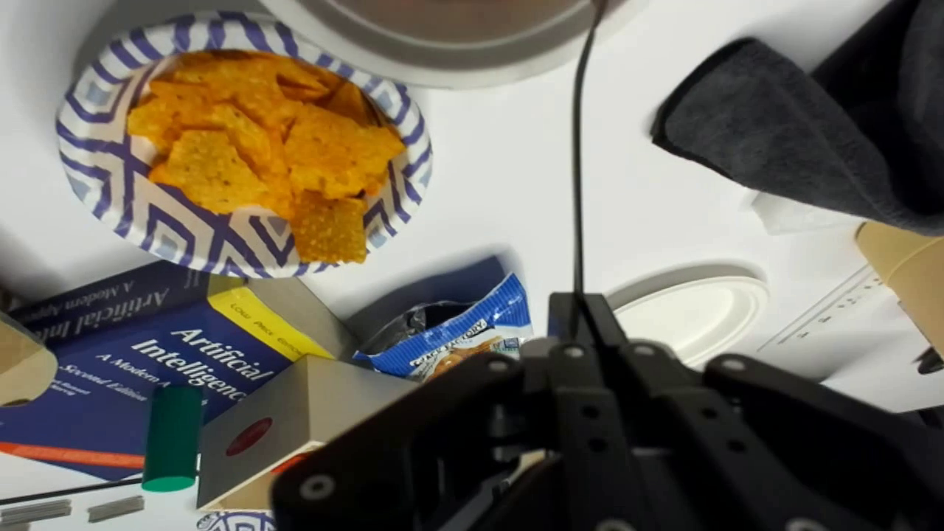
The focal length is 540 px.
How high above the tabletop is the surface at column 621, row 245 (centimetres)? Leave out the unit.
0.0
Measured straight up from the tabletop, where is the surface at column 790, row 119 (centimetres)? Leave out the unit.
2.8
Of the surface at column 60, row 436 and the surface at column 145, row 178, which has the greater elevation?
surface at column 60, row 436
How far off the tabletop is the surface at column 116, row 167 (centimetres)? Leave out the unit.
2.4
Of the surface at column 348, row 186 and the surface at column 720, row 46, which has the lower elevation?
surface at column 720, row 46
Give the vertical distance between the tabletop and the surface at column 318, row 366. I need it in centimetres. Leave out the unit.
4.8
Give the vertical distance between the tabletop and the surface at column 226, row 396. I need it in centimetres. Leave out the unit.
4.1
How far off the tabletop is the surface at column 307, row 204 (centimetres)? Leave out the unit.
1.6
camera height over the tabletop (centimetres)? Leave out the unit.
22.4
